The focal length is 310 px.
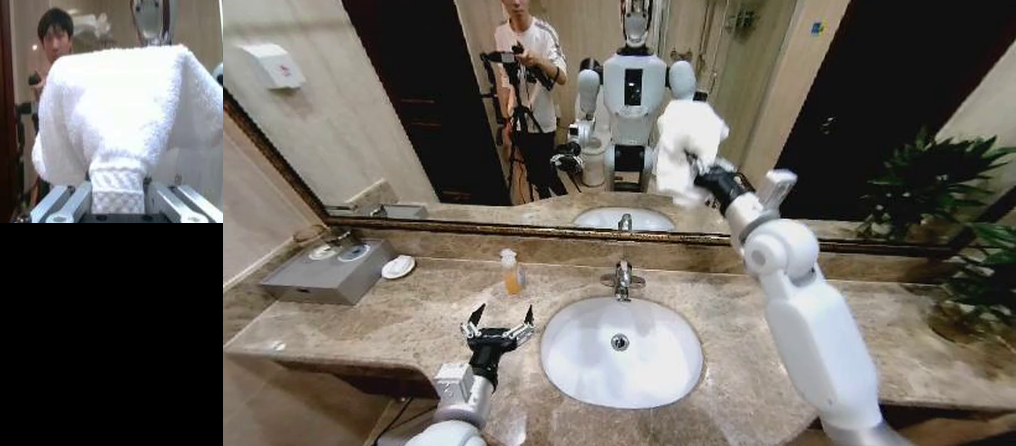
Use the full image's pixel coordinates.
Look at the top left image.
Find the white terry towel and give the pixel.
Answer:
(127, 107)

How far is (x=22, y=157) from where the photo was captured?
2.087 meters

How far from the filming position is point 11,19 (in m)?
2.054

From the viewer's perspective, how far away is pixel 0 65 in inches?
78.79

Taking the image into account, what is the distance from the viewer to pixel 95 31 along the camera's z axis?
221.1 centimetres

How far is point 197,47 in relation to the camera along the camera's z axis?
2.764 m

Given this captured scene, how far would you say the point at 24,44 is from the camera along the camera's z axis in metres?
2.081

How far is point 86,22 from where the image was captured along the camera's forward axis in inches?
84.64

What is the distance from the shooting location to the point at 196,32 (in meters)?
2.744
